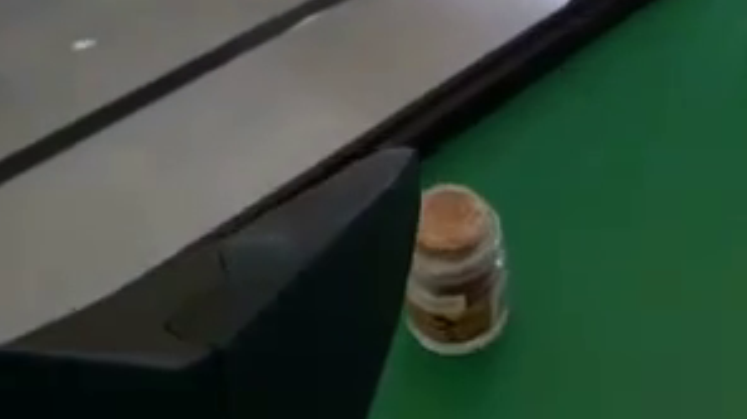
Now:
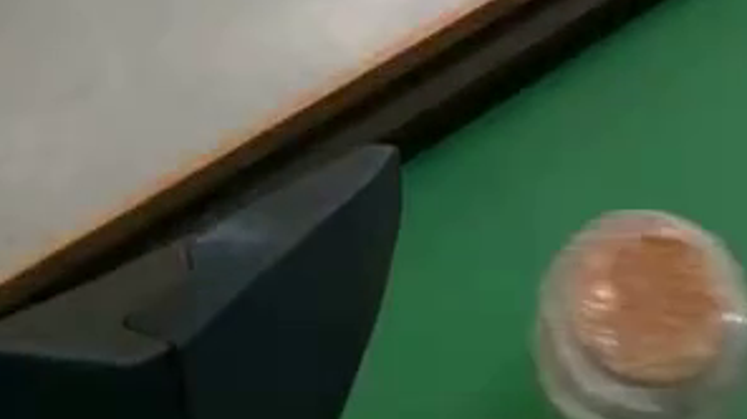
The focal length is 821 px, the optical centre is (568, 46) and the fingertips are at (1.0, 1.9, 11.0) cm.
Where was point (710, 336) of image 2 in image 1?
[475, 225]
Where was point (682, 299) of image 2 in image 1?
[459, 211]
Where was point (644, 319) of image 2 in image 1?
[443, 221]
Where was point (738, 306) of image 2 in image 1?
[489, 215]
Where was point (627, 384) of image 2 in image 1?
[439, 259]
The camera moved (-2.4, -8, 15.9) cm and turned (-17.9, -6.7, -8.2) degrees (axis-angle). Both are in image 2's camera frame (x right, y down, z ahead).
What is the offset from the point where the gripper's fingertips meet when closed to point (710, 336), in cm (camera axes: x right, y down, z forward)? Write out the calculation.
Match in image 1: (475, 225)
Lens distortion: small
Without the rotation = (475, 225) rotated by (17.9, 6.7, 8.2) degrees = (567, -42)
Shift in y = -42 - 336 = -378 px
Pixels from centre = -42 - 46 = -88 px
Depth = (focal length · move down - pixels from centre · move ahead) / shift = (821 · (-8) - (-88) · 15.9) / (-378) = (-6568 - (-1399.2)) / (-378) = -5168.8 / (-378) = 13.7 cm
Right of the camera = (x - centre x) · depth / focal length = (710 - 568) · 13.7 / 821 = 2.4 cm
Down from the camera = (y - centre y) · depth / focal length = (336 - 46) · 13.7 / 821 = 4.8 cm
From the fingertips = (right, down, depth) - fingertips = (2.4, 4.8, 13.7) - (1.0, 1.9, 11.0) = (1.4, 2.9, 2.7) cm
Is that point where the fingertips would close? no
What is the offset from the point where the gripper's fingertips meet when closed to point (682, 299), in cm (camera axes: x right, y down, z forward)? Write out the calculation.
Match in image 1: (459, 211)
Lens distortion: small
Without the rotation = (459, 211) rotated by (17.9, 6.7, 8.2) degrees = (553, -58)
Shift in y = -58 - 299 = -357 px
Pixels from centre = -58 - 46 = -104 px
Depth = (focal length · move down - pixels from centre · move ahead) / shift = (821 · (-8) - (-104) · 15.9) / (-357) = (-6568 - (-1653.6)) / (-357) = -4914.4 / (-357) = 13.8 cm
Right of the camera = (x - centre x) · depth / focal length = (682 - 568) · 13.8 / 821 = 1.9 cm
Down from the camera = (y - centre y) · depth / focal length = (299 - 46) · 13.8 / 821 = 4.3 cm
From the fingertips = (right, down, depth) - fingertips = (1.9, 4.3, 13.8) - (1.0, 1.9, 11.0) = (0.9, 2.4, 2.8) cm
Is that point where the fingertips would close? no
